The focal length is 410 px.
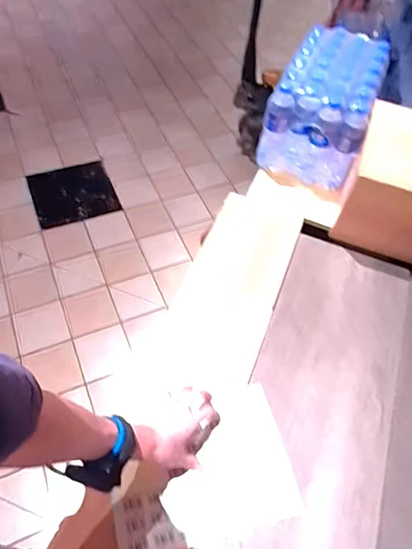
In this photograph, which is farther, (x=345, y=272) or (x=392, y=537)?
(x=345, y=272)

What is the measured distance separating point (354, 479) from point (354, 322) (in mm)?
316

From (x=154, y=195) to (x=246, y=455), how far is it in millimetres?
1513

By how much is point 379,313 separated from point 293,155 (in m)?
0.465

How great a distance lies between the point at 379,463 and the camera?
0.705 m

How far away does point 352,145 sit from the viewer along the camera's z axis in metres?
0.998

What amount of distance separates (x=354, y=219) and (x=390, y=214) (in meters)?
0.085

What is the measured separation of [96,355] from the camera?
5.054 ft

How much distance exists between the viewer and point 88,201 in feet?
6.430

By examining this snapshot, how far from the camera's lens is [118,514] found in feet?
2.108

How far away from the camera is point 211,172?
2.186 meters

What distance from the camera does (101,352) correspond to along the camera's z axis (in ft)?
5.079

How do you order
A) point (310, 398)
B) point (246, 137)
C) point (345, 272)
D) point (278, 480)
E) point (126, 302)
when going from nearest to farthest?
point (278, 480)
point (310, 398)
point (345, 272)
point (126, 302)
point (246, 137)

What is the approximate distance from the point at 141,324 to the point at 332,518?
108.3cm

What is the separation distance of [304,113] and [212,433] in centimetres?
73.4

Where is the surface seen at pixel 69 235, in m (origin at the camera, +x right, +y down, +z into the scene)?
(-0.617, -0.178, 1.853)

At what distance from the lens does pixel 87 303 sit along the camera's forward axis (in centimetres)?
167.7

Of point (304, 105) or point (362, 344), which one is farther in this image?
point (304, 105)

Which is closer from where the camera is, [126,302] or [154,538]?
[154,538]

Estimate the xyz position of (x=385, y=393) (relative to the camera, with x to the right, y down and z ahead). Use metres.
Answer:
(0.343, 0.227, 0.785)

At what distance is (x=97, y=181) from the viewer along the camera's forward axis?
204.0 cm

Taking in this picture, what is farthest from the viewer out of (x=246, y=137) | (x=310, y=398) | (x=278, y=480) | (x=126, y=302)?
(x=246, y=137)

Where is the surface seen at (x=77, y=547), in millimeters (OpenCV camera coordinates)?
(-193, 410, 617)
